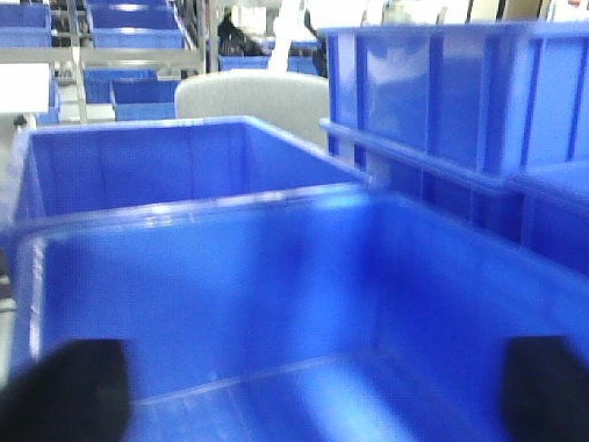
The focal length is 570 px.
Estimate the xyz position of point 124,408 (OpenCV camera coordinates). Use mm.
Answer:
(-33, 36, 113)

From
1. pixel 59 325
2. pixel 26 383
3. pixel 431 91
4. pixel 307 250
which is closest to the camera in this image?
pixel 26 383

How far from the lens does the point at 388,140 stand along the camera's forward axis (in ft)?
2.541

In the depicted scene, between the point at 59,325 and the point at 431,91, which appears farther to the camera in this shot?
the point at 431,91

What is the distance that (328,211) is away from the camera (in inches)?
19.93

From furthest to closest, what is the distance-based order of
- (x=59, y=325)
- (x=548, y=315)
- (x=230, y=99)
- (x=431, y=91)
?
(x=230, y=99), (x=431, y=91), (x=59, y=325), (x=548, y=315)

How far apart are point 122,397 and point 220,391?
40.8 centimetres

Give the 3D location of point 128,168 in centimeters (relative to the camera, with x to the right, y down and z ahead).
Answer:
(-24.5, -7.8, 84.9)

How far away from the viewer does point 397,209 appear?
503mm

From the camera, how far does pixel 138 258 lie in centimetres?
45.5

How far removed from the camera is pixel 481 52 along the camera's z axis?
57.5cm

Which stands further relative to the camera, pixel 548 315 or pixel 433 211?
pixel 433 211

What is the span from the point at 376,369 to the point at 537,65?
0.332 m

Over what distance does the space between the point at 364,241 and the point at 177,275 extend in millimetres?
172

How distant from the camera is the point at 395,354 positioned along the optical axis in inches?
21.29

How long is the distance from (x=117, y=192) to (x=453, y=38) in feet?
1.708

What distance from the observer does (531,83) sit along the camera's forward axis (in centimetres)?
56.0

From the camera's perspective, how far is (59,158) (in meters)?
0.817

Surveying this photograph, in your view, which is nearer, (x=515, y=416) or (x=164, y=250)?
(x=515, y=416)

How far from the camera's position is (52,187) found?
824 mm

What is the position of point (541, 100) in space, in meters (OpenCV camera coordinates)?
(0.250, -0.122, 0.571)

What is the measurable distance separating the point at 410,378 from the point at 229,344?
0.164 metres

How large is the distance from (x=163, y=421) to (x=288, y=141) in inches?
15.90
